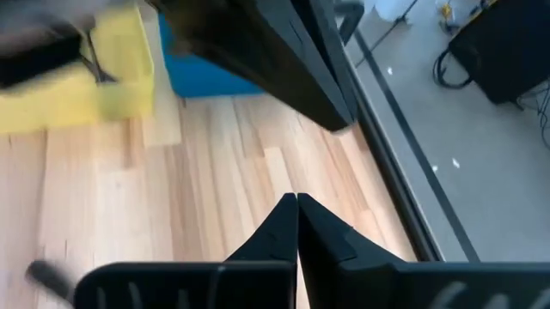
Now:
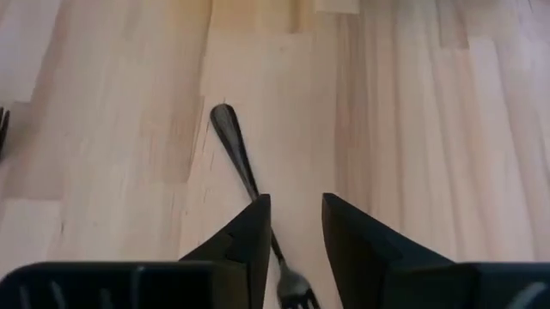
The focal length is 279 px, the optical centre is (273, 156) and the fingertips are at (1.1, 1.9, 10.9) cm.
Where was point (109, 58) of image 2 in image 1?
out of view
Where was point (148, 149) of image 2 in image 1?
out of view
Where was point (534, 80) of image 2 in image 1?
[309, 171]
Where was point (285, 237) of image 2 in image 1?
out of view
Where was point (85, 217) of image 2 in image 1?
out of view
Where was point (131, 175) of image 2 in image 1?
out of view
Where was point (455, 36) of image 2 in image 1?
[254, 148]
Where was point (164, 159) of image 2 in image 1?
out of view
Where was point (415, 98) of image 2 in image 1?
[231, 201]
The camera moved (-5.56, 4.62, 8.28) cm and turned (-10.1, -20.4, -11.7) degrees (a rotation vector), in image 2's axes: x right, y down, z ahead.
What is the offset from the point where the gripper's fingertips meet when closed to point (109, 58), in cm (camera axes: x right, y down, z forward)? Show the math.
In image 1: out of view, so can't triangulate
Depth by eye ~ 23.9 cm
Right of the camera ~ -14.2 cm
Down from the camera ~ -8.4 cm
Offset = (right, down, depth) - fingertips = (-14.2, -8.4, 23.9) - (1.1, 1.9, 10.9) = (-15.3, -10.3, 13.0) cm
Is that point where the fingertips would close? no
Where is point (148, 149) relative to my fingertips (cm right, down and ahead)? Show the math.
In image 1: out of view, so can't triangulate
Depth by eye ~ 21.8 cm
Right of the camera = (x - centre x) * depth / focal length = (148 - 273) * 21.8 / 279 = -9.8 cm
Down from the camera = (y - centre y) * depth / focal length = (149 - 156) * 21.8 / 279 = -0.5 cm
Offset = (right, down, depth) - fingertips = (-9.8, -0.5, 21.8) - (1.1, 1.9, 10.9) = (-10.9, -2.4, 10.9) cm
Is that point where the fingertips would close? no
